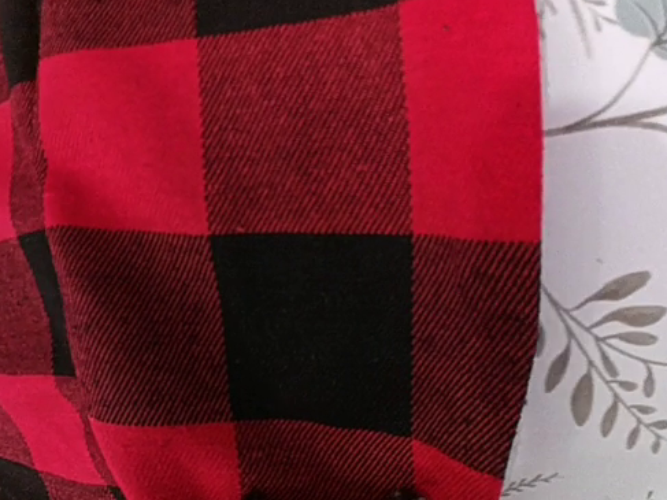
> Which one is more in the foreground, the surface at x=645, y=243 or the surface at x=29, y=259? Answer in JSON.
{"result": "surface at x=645, y=243"}
> Tell me the distance from the camera to the surface at x=58, y=80. Use metres. Round it. Answer in JSON.
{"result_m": 0.08}
> Distance of the surface at x=421, y=147 from the lens in metres? Round it. Answer in JSON.
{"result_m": 0.07}
> Which is nearer to the camera, would you say: the surface at x=497, y=22 or the surface at x=196, y=434? Answer in JSON.
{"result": "surface at x=497, y=22"}
